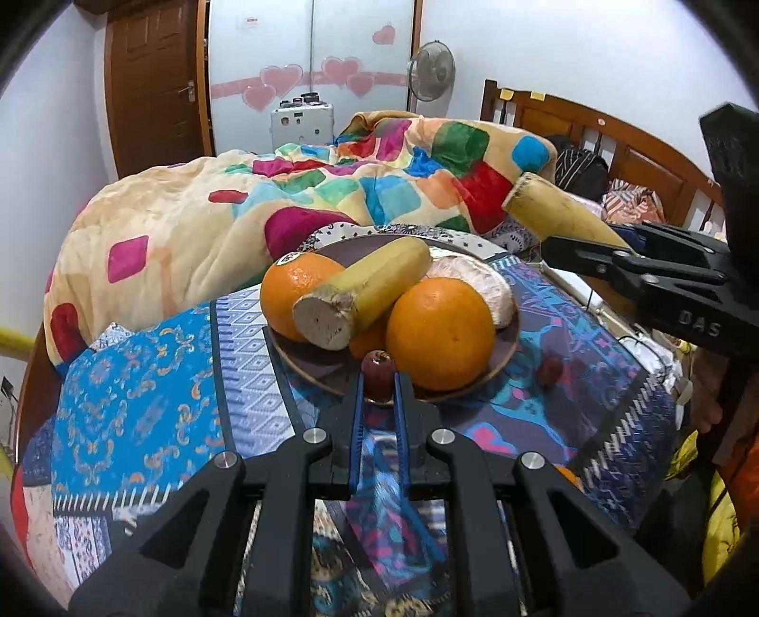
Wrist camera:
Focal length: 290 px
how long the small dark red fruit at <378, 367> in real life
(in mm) 23mm end to end.
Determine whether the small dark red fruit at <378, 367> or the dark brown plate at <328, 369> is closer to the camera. The small dark red fruit is closer to the camera.
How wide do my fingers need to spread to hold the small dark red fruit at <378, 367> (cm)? I'd estimate 1.3cm.
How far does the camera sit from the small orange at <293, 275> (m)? Maybe 0.171m.
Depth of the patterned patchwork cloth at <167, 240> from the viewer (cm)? 37.5cm.
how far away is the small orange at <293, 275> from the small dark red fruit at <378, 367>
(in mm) ~85mm
